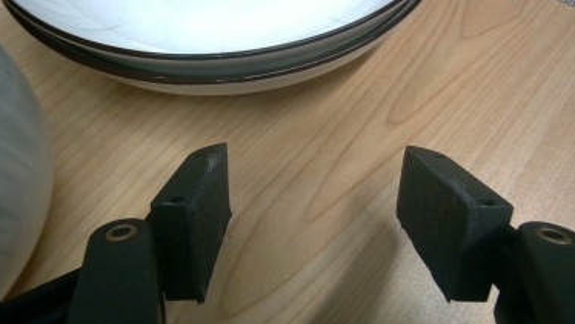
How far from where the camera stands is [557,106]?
0.132m

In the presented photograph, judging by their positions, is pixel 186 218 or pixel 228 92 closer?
pixel 186 218

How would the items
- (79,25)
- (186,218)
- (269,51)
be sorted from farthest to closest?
(79,25)
(269,51)
(186,218)

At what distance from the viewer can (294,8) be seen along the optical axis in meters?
0.141

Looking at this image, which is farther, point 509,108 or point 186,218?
point 509,108

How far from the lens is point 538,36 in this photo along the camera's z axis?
0.485 feet

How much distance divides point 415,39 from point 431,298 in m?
0.107

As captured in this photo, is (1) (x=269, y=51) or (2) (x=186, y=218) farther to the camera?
(1) (x=269, y=51)

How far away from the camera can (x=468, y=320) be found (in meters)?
0.099

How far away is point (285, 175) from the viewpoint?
0.393 feet

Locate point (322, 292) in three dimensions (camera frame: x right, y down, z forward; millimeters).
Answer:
(11, 40, 102)

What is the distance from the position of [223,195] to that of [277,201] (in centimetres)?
2.9

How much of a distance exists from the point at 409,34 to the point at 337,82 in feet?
0.142

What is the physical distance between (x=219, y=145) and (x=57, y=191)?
0.069m

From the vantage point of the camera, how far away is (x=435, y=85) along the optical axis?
0.448ft

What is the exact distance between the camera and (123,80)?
0.106m

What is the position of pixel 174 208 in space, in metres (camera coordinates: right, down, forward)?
(-0.022, 0.009, 0.066)

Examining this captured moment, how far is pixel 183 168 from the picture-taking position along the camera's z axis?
0.081 metres

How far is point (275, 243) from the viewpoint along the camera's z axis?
10.9 cm

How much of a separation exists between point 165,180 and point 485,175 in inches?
4.49

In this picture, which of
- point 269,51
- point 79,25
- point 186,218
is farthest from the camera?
point 79,25

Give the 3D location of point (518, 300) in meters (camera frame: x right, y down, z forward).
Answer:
(0.043, 0.025, 0.061)

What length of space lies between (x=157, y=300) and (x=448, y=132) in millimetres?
116
